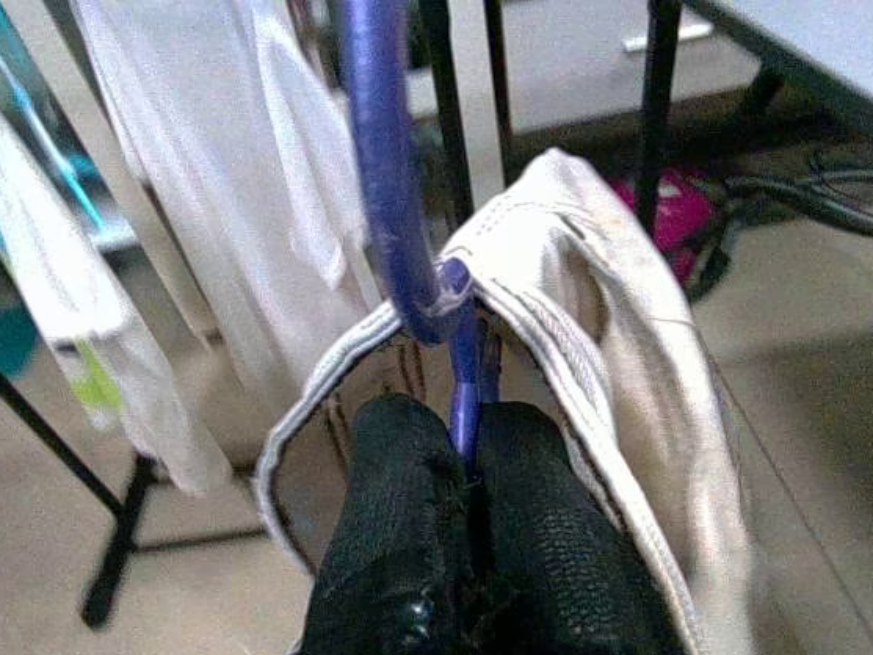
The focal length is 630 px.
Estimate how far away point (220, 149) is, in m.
0.642
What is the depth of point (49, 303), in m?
0.612
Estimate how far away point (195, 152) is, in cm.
67.0
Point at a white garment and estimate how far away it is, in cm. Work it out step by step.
Pixel: (105, 351)
Endpoints: (12, 276), (84, 232)
Span in pixels = sqrt((84 - 12)^2 + (276 - 232)^2) = 84 px
True span: about 8.3 cm
Depth = focal length * true span / span in pixels = 630 * 8.3 / 84 = 62.2 cm
